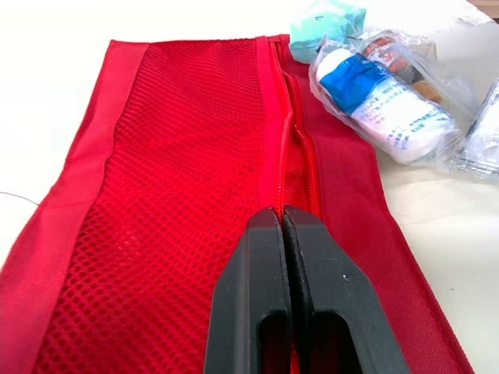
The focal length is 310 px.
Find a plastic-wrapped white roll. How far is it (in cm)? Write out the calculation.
Position in the image: (404, 124)
Opposite edges: (319, 63), (436, 146)
Size in pixels = sqrt((436 - 319)^2 + (146 - 63)^2) = 143 px
Actual size ≈ 7.6 cm
Depth = focal length * actual size / size in pixels = 310 * 7.6 / 143 = 16.5 cm
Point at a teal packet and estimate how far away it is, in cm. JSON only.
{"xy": [337, 19], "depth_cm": 19.6}
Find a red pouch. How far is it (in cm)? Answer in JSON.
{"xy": [201, 134], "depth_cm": 15.5}
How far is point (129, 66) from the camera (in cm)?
19.1
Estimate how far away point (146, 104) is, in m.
0.166
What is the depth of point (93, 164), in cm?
14.7
